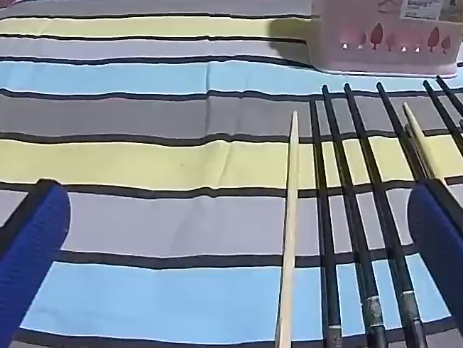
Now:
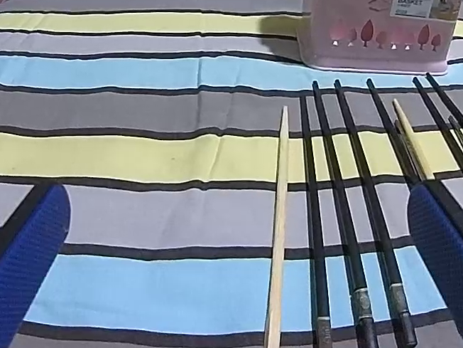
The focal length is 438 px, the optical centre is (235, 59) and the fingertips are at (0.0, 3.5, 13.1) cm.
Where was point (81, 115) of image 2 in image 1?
[89, 121]
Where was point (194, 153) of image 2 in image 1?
[204, 159]
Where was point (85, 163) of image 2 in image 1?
[93, 170]
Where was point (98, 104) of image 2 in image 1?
[106, 110]
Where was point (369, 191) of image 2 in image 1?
[380, 197]
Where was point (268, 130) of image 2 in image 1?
[278, 136]
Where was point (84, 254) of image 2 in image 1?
[93, 263]
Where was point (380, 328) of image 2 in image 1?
[392, 336]
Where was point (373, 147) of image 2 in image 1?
[384, 152]
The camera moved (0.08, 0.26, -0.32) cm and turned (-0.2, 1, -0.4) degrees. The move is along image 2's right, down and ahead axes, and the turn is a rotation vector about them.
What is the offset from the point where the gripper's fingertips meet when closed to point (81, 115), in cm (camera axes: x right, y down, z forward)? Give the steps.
Same point in image 1: (89, 121)
Lens distortion: small
Corrected for the turn = (89, 121) rotated by (0.2, -1, 0.4) degrees = (80, 119)
Parallax in y = 119 - 115 = 4 px, too small to triangulate
Estimated depth ≈ 31.4 cm
Right of the camera ≈ -11.6 cm
Down from the camera ≈ 4.2 cm
From the fingertips = (right, down, depth) - fingertips = (-11.6, 4.2, 31.4) - (0.0, 3.5, 13.1) = (-11.6, 0.7, 18.3) cm
Would the fingertips close on that exact spot? no
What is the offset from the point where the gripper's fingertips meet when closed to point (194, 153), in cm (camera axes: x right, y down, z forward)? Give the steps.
Same point in image 1: (204, 159)
Lens distortion: small
Corrected for the turn = (204, 159) rotated by (0.2, -1, 0.4) degrees = (196, 157)
Parallax in y = 157 - 153 = 4 px, too small to triangulate
Estimated depth ≈ 28.5 cm
Right of the camera = (x - centre x) * depth / focal length = (194 - 235) * 28.5 / 438 = -2.7 cm
Down from the camera = (y - centre y) * depth / focal length = (153 - 59) * 28.5 / 438 = 6.1 cm
From the fingertips = (right, down, depth) - fingertips = (-2.7, 6.1, 28.5) - (0.0, 3.5, 13.1) = (-2.7, 2.6, 15.4) cm
Would the fingertips close on that exact spot? no
